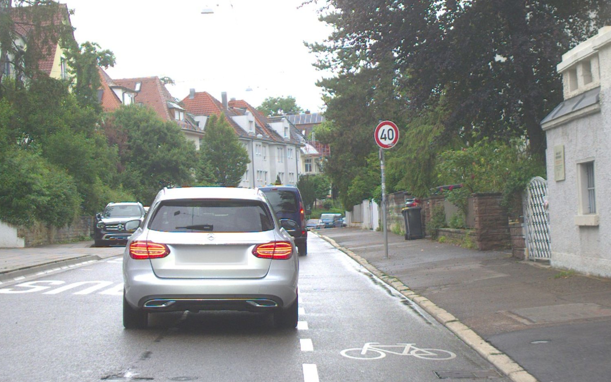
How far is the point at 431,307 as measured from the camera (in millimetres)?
16922

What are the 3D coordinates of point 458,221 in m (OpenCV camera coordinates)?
(4.02, 0.79, 36.56)

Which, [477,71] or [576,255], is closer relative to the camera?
[576,255]

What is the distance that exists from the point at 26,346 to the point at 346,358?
9.53 ft

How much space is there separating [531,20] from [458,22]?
1.52 meters

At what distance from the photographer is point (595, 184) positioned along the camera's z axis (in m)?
18.7

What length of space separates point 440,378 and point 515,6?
1286cm

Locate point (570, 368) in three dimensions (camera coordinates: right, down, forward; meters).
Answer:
(1.99, 1.32, 10.47)

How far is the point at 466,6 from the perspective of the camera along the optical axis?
22641 mm

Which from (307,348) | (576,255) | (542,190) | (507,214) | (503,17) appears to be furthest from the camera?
(507,214)

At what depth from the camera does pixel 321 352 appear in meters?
12.2

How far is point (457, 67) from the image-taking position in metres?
23.2

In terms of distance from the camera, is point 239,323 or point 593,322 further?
point 239,323

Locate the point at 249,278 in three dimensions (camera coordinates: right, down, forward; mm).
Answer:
(-519, 809, 13010)

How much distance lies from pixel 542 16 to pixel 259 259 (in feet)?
36.4

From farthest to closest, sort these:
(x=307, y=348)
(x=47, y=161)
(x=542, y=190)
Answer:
(x=47, y=161)
(x=542, y=190)
(x=307, y=348)

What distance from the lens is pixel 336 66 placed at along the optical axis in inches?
3087

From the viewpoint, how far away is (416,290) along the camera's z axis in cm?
2006

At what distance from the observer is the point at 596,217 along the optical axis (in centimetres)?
1836

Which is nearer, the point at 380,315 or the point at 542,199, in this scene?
the point at 380,315

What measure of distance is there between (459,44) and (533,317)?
9.92 m

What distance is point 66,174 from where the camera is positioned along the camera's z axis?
5529 cm

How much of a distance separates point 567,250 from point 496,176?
14.0 meters
